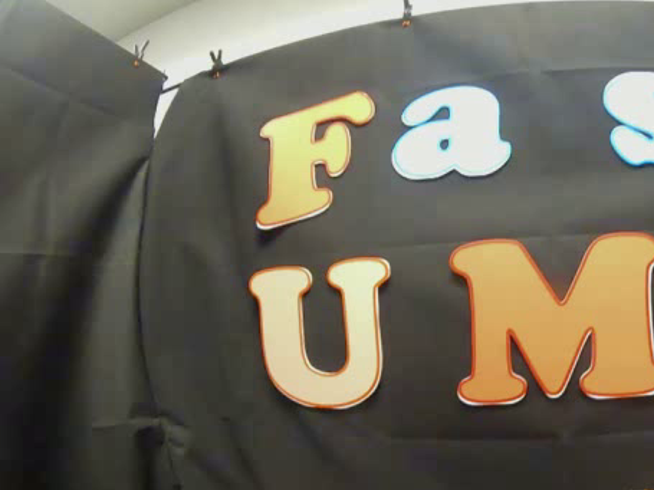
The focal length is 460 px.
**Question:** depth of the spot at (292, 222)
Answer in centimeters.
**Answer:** 99.5 centimeters

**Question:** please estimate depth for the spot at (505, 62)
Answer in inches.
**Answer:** 34.4 inches

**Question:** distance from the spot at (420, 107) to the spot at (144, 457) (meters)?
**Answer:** 1.050 meters

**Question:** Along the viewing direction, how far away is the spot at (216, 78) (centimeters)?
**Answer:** 128.7 centimeters

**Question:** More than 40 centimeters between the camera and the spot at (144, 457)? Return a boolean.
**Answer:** true

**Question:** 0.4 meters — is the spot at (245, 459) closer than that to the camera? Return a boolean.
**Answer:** false

